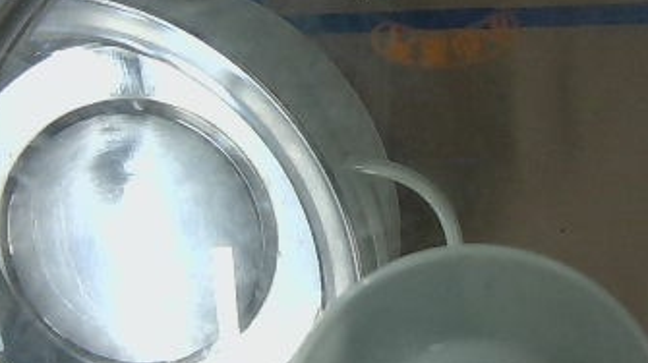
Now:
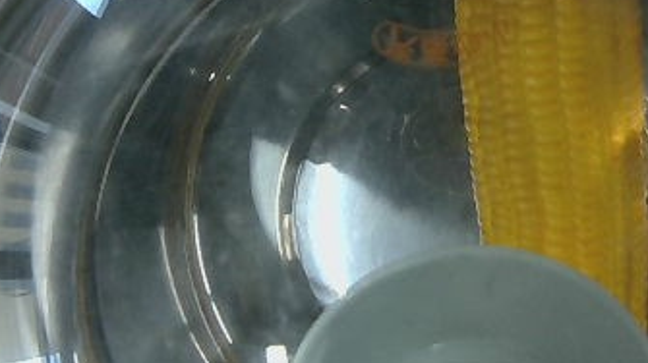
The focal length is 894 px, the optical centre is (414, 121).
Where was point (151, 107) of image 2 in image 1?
out of view
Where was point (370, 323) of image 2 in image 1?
moved
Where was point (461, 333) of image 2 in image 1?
moved
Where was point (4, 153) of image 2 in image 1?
out of view
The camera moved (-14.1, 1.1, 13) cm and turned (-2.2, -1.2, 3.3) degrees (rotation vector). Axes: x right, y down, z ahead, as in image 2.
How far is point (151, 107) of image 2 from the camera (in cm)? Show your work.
In image 1: out of view, so can't triangulate
Estimated depth ~ 22.1 cm
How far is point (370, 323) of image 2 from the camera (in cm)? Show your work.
In image 1: it moved, so can't triangulate
Estimated depth ~ 15.3 cm
